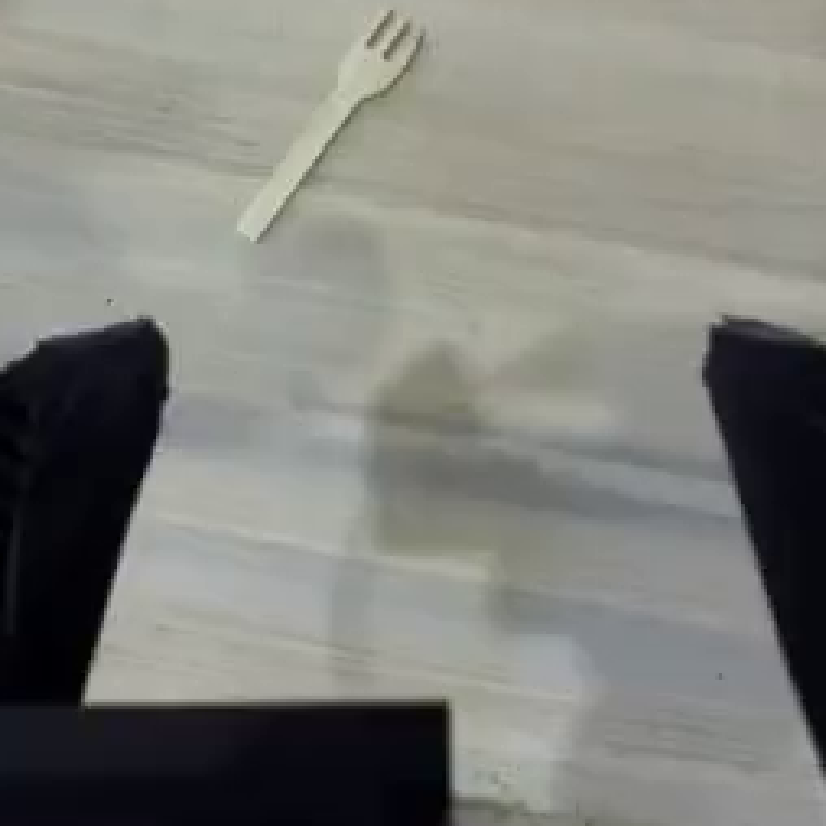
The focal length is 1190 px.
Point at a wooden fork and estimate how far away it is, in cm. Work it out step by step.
Position in the image: (375, 60)
Edges: (238, 230), (409, 21)
Apparent size = sqrt((409 - 238)**2 + (230 - 21)**2) = 270 px
Actual size ~ 11.2 cm
Distance from the camera = focal length * actual size / apparent size = 1190 * 11.2 / 270 = 49.4 cm
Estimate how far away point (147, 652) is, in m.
0.480
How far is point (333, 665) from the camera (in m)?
0.477
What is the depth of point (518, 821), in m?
0.471
